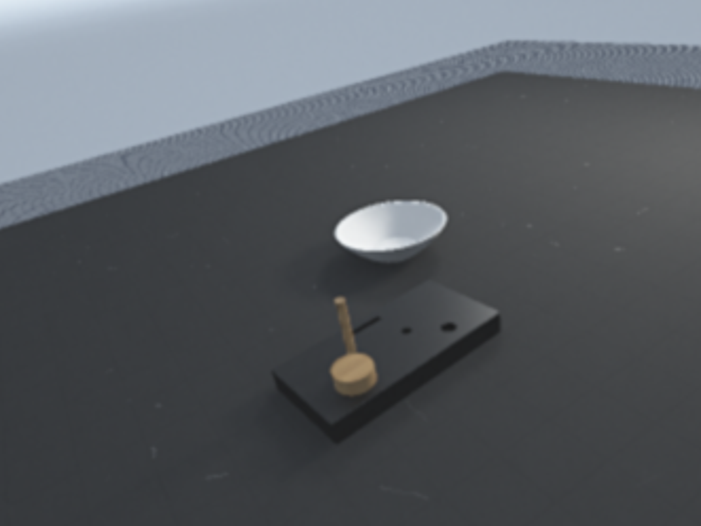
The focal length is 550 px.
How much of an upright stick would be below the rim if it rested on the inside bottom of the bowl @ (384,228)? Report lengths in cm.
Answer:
3 centimetres
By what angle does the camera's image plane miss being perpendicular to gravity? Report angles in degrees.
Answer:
62°
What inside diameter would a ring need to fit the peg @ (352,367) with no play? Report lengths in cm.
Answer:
3 centimetres
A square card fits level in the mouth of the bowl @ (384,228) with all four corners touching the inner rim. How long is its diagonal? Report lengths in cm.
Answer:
10 centimetres
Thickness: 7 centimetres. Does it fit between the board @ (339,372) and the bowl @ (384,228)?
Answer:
no
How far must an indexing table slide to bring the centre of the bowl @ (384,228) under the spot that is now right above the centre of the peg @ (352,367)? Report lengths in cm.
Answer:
21 centimetres
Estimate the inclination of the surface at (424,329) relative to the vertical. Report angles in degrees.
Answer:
90°
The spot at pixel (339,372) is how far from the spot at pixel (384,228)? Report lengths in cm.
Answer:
25 centimetres
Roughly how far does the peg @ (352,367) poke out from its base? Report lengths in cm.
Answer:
1 centimetre
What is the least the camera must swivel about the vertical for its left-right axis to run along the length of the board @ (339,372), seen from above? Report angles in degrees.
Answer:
36°
